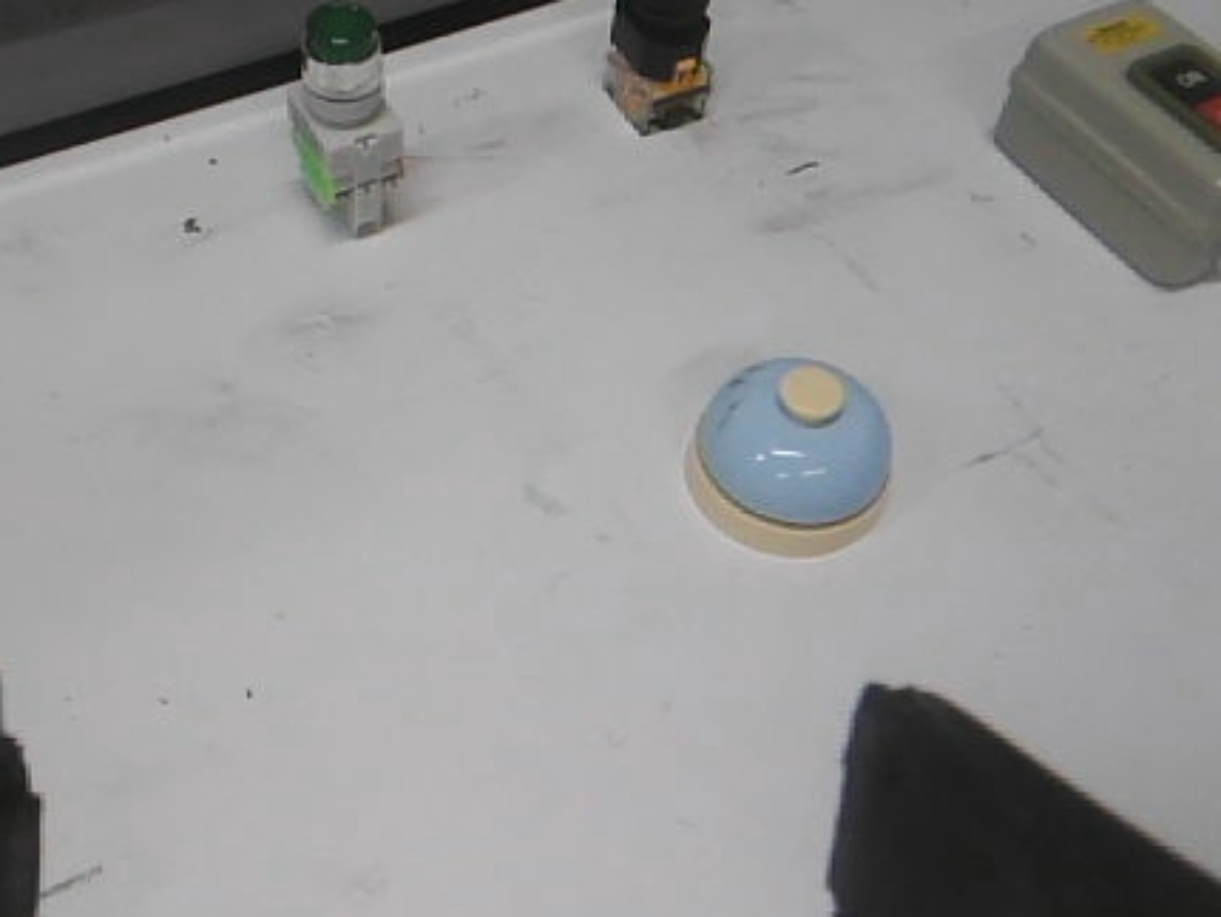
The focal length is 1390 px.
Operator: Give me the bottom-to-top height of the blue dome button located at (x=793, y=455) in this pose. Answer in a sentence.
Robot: The blue dome button located at (x=793, y=455) rises 4.2 cm from the work surface.
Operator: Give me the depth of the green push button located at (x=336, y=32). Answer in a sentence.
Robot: The range from the camera to the green push button located at (x=336, y=32) is 44.9 cm.
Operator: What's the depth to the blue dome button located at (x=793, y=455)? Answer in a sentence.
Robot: Seen from the camera, the blue dome button located at (x=793, y=455) lies at a depth of 41.3 cm.
